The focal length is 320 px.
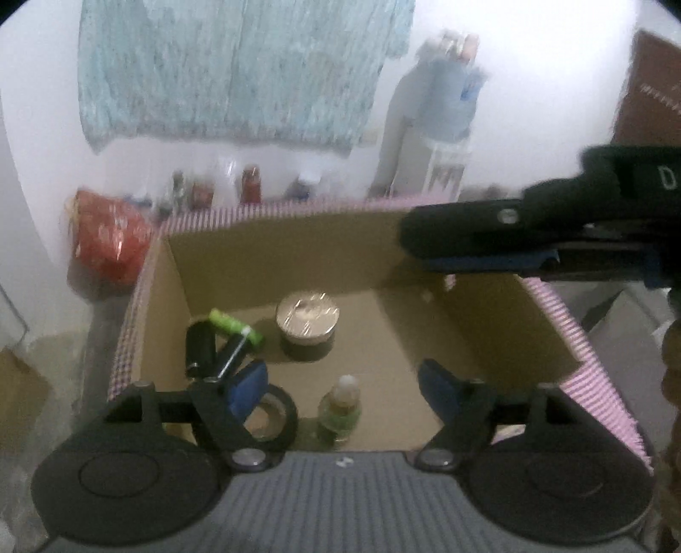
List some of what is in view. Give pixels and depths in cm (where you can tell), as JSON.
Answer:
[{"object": "open cardboard box", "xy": [489, 323]}, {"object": "black tape roll", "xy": [272, 418]}, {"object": "small greenish bottle", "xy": [340, 408]}, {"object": "hand grip exerciser", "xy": [201, 350], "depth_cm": 29.0}, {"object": "round tin", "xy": [307, 325]}]

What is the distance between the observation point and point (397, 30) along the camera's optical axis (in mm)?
1035

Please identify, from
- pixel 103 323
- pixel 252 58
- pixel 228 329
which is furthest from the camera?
pixel 252 58

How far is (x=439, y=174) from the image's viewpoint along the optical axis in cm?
140.1

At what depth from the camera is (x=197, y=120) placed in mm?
1086

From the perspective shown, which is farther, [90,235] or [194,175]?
[194,175]

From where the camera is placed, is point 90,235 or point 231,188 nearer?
point 90,235

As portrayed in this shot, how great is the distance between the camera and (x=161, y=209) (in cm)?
111.5

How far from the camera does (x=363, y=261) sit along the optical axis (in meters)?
0.372

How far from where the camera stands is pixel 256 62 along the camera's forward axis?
100.9cm

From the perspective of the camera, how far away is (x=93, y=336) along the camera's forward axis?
806 mm

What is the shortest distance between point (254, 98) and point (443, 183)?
95.3cm

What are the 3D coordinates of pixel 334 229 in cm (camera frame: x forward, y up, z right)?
(32.9, 6.7, -0.9)

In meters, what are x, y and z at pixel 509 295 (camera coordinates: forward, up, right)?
(0.301, 0.000, 0.171)

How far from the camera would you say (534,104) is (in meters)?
1.464

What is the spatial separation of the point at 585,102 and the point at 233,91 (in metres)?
2.341

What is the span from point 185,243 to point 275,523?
0.294 meters

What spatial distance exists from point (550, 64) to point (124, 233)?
91.37 inches
